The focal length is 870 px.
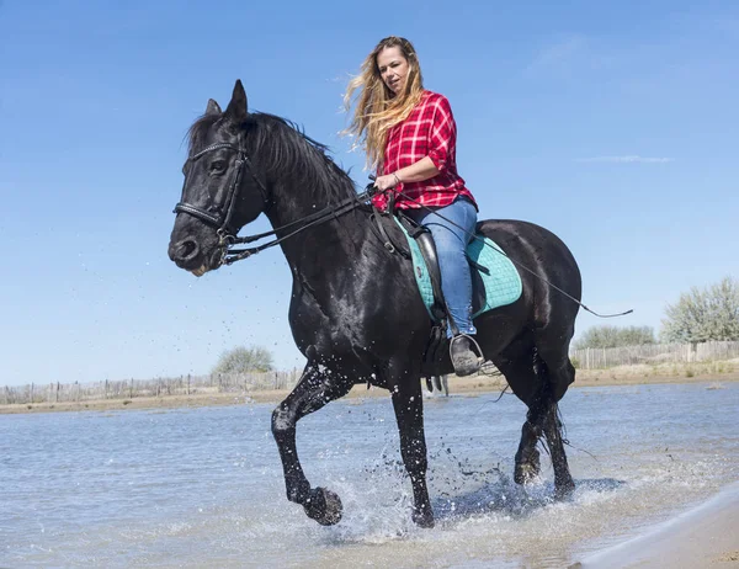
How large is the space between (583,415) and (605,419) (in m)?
1.43

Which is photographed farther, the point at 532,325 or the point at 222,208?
the point at 532,325

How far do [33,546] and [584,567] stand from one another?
451 cm

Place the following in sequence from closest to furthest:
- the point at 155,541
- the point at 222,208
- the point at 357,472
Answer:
the point at 222,208 → the point at 155,541 → the point at 357,472

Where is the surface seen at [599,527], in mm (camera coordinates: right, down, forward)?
(1588, 1682, 6043)

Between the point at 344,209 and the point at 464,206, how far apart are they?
1.03m

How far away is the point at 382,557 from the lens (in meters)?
5.48

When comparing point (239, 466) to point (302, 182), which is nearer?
point (302, 182)

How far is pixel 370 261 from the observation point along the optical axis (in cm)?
604

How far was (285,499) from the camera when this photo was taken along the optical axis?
8719 millimetres

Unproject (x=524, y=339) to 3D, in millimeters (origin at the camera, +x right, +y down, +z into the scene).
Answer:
(1359, 482, 7684)

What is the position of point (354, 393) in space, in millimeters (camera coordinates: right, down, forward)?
(-640, 4533, 36344)

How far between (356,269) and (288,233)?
527 mm

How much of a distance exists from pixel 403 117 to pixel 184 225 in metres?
2.02

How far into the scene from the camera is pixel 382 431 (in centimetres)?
1686

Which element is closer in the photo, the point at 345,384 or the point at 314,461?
the point at 345,384

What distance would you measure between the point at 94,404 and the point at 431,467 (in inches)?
1512

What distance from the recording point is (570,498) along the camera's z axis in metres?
7.53

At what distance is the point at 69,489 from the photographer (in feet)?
33.2

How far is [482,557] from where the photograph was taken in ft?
17.5

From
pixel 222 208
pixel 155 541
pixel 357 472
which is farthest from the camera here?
pixel 357 472

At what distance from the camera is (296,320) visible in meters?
6.12

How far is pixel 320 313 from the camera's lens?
19.5 feet
